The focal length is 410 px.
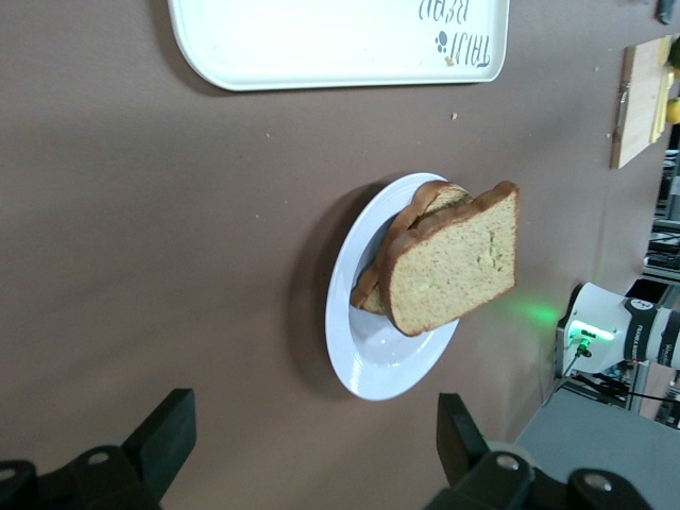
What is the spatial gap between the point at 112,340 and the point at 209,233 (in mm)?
87

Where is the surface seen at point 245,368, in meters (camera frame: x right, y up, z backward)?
(-0.075, -0.083, -0.316)

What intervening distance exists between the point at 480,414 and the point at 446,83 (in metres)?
0.51

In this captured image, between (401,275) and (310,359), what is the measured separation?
11.0 cm

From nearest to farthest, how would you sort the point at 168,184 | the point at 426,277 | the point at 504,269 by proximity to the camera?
the point at 168,184 → the point at 426,277 → the point at 504,269

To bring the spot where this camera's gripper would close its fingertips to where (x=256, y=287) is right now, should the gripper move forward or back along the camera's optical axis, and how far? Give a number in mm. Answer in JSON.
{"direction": "forward", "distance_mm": 143}

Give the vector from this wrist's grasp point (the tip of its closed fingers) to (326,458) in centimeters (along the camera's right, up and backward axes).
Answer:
(-0.6, -13.5, -24.3)

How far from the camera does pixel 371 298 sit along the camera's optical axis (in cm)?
36.2

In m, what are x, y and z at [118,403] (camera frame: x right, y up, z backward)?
(-0.139, -0.089, -0.253)

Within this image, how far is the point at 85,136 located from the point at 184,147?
53mm

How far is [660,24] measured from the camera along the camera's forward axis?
0.91 metres

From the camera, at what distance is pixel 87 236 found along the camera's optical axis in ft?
0.73

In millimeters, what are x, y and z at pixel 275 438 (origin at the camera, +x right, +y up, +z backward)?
(-58, -154, -354)

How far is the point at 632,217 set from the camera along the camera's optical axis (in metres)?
1.12

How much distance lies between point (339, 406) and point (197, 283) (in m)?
0.21

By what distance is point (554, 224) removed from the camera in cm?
71.2

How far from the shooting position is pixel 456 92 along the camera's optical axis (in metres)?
0.43

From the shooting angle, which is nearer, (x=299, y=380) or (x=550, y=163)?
(x=299, y=380)

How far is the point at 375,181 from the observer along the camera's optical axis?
37.4 cm

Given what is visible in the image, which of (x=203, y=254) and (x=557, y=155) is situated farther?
(x=557, y=155)

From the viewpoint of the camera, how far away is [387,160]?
14.92 inches

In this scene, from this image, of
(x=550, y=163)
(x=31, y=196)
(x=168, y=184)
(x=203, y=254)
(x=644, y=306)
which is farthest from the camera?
(x=644, y=306)

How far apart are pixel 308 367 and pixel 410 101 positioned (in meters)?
0.26

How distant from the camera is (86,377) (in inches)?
9.35

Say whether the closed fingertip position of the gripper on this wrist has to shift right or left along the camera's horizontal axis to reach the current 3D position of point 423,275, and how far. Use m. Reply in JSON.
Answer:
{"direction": "right", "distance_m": 0.077}

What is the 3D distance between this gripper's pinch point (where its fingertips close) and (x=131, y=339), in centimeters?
14.8

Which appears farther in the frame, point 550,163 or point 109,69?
point 550,163
